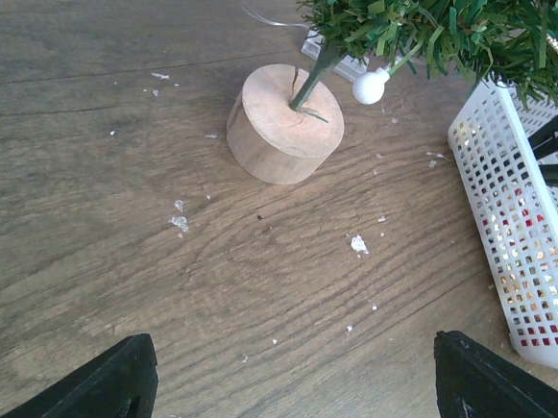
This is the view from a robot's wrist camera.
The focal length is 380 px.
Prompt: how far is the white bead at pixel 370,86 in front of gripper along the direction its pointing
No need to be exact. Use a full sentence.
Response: Depth-wise, along the approach, the white bead at pixel 370,86 lies in front of the fingers by 12 centimetres.

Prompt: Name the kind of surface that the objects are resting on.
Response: A brown wood-grain surface.

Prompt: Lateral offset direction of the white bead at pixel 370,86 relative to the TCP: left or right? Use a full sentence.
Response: To grasp the white bead at pixel 370,86, the jaws have to slide right.

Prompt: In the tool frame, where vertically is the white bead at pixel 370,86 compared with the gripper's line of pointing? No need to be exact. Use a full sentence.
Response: For the arm to point straight at the white bead at pixel 370,86, its up/down shift in the gripper's own frame is 5 centimetres up.

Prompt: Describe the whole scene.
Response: A small artificial tree with green tinsel-like needles and a white ball stands in a round, light wooden base on a brown wood-grain surface. A white perforated basket is at the right, and a white object with a cable is partly hidden behind the tree. Small whitish flecks are scattered over the surface, and two dark gripper fingers show at the bottom corners.

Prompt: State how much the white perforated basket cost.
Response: The photo can't show its price.

